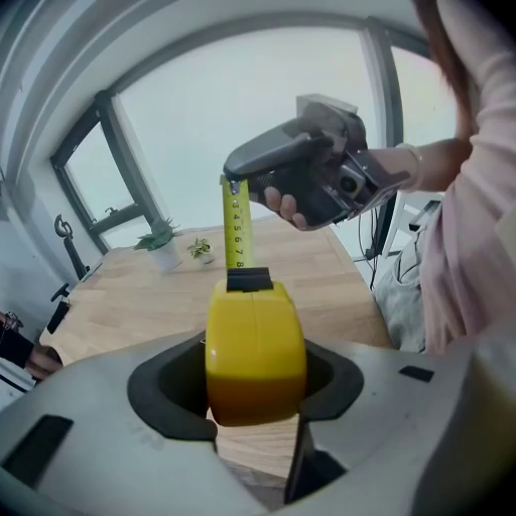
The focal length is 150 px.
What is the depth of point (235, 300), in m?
0.090
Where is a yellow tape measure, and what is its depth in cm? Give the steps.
Pixel: (237, 226)
Edge pixels: (224, 222), (250, 221)
Size in pixels = sqrt((250 - 224)^2 + (222 - 221)^2) = 26 px
Real size: about 2.1 cm
Distance from the camera = focal length * real size / size in pixels = 150 * 2.1 / 26 = 12.1 cm
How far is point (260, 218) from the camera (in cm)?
65.9
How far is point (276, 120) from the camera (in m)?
0.657
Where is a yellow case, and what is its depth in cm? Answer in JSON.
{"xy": [255, 352], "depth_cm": 7.1}
